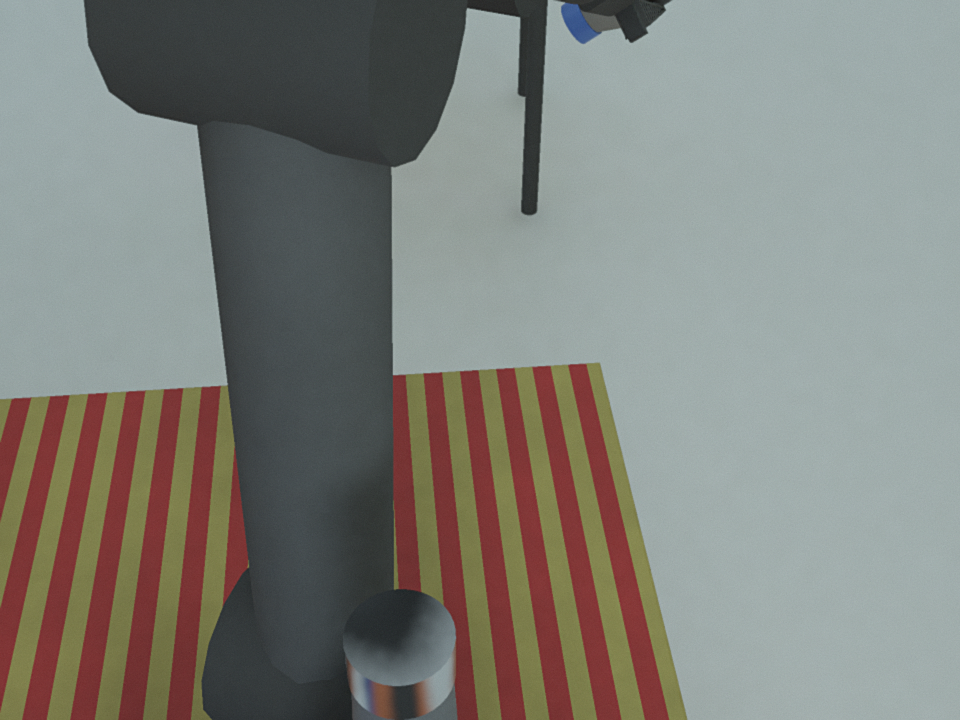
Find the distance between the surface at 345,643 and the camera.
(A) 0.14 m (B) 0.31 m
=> B
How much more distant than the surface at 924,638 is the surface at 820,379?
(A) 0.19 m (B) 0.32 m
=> B
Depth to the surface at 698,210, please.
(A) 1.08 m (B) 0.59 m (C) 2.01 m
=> C
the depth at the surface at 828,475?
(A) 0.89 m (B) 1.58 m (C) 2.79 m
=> B
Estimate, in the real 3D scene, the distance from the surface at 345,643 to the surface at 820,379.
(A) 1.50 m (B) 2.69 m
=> A
